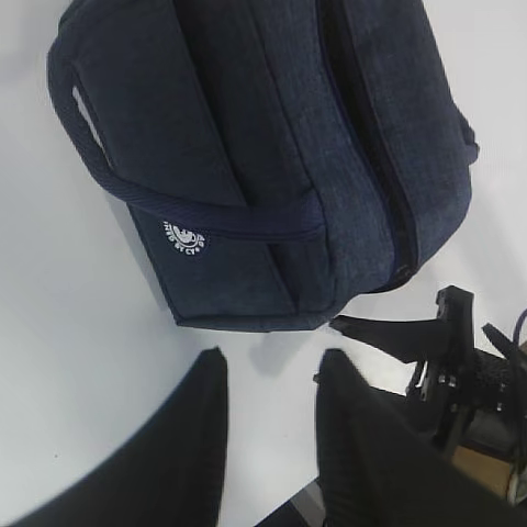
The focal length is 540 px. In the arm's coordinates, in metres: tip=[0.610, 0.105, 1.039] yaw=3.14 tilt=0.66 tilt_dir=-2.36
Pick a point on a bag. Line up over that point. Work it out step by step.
Bag: at (264, 154)
Spot straight below the gripper: (72, 328)
Offset right in the image ~ 0.050 m
Offset up in the image ~ 0.085 m
Image right, in the arm's axes = (cos(yaw), sin(yaw)) = (cos(3.14), sin(3.14)) = (-1.000, 0.002)
Image up, in the arm's axes = (-sin(yaw), cos(yaw)) = (-0.002, -1.000)
Move = offset right * image right + offset up * image up = 0.050 * (-1.000, 0.002) + 0.085 * (-0.002, -1.000) = (-0.050, -0.085) m
New position = tip + move = (0.610, 0.105) + (-0.050, -0.085) = (0.560, 0.020) m
Distance to move = sqrt((-0.050)**2 + (-0.085)**2) = 0.099 m
Lined up before the move (within 0.02 m)? 0.099 >= 0.02, so no
